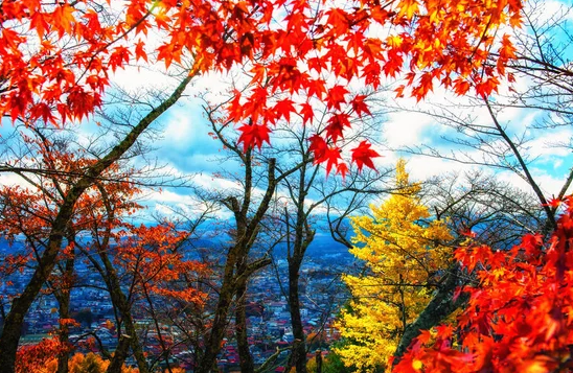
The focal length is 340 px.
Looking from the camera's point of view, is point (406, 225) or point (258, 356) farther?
point (258, 356)

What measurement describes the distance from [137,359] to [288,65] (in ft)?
26.2

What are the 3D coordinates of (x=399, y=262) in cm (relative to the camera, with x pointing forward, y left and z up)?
(1336, -445, -300)

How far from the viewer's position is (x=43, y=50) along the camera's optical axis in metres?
3.83

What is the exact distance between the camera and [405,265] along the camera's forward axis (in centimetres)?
1301

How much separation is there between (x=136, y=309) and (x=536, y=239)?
1329 centimetres

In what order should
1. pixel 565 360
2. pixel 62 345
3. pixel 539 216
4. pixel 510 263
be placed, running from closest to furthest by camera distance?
pixel 565 360, pixel 510 263, pixel 539 216, pixel 62 345

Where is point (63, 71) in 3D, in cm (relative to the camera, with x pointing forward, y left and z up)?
(356, 228, 117)

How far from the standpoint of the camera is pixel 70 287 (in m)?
10.1

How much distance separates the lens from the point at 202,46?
297cm

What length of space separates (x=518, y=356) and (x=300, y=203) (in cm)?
901

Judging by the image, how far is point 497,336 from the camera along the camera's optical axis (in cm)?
499

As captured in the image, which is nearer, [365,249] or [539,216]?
[539,216]

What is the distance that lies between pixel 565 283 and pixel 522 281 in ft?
2.99

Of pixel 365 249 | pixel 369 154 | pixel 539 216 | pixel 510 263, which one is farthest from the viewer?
pixel 365 249

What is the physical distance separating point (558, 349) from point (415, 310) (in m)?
15.0

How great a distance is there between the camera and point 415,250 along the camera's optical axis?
11.9 m

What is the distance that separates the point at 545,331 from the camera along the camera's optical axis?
47.5 inches

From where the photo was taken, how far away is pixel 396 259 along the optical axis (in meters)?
13.2

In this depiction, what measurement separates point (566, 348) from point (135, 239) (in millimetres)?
9601

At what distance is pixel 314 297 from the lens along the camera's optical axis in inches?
479

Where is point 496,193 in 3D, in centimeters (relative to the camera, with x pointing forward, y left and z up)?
(488, -301, -11)

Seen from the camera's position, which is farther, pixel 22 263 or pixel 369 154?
pixel 22 263
